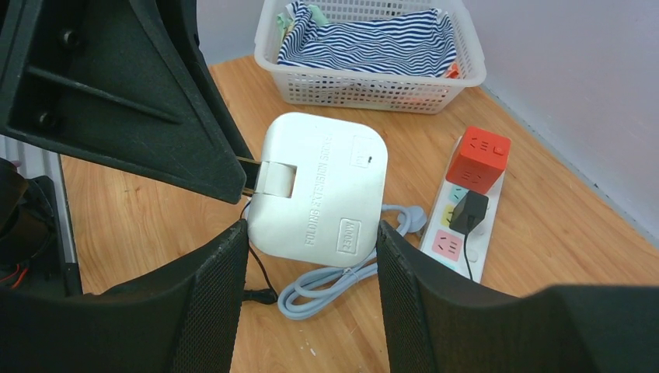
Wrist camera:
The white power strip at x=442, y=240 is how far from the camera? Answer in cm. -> 42.6 centimeters
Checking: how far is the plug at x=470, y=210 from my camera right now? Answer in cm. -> 39.6 centimeters
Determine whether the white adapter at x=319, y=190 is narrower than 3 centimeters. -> No
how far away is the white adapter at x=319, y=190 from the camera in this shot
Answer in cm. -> 14.3 centimeters
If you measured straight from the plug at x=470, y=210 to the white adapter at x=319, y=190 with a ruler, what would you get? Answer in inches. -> 12.1 inches
